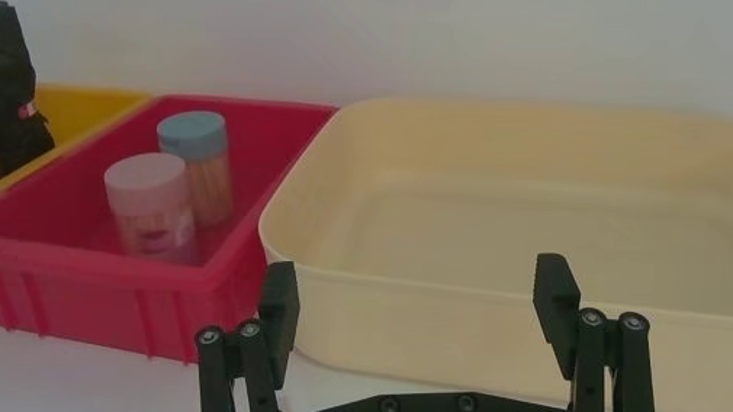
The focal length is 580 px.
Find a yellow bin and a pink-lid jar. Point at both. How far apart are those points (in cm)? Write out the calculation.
Yellow bin: pixel (77, 110), depth ≈ 54.3 cm
Pink-lid jar: pixel (145, 186), depth ≈ 34.8 cm
Difference across the image ≈ 16.0 cm
Depth difference = 54.3 - 34.8 = 19.5 cm
Distance = √(difference across the image² + depth difference²) = √(16.0² + 19.5²) = 25.2 cm
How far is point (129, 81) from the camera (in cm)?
60.9
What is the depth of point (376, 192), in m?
0.504
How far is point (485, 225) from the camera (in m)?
0.458
